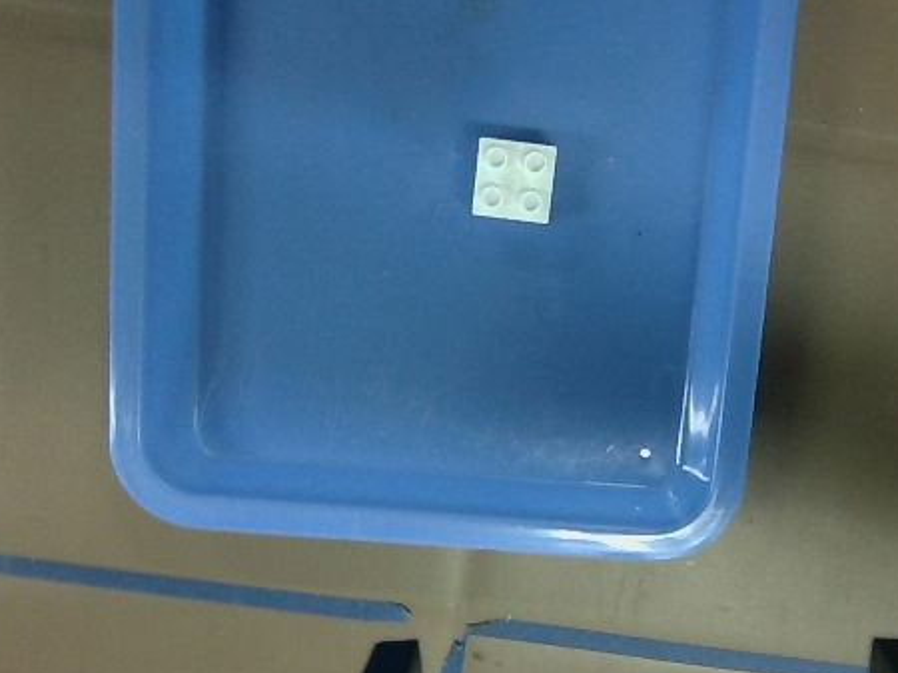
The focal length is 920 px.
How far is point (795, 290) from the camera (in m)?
0.429
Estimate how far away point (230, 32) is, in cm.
40.0
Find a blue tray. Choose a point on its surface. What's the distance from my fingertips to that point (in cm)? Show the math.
Where the fingertips would meet: at (651, 666), depth: about 16.0 cm
Blue tray: at (364, 360), depth: about 43.0 cm
Ahead = object depth - fingertip depth = 43.0 - 16.0 = 27.0 cm
Right of the fingertips: about -11.4 cm
Down from the fingertips: about -4.4 cm
Distance = sqrt(ahead^2 + right^2 + down^2) = sqrt(27.0^2 + (-11.4)^2 + (-4.4)^2) = 29.6 cm
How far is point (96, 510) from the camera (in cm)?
44.2
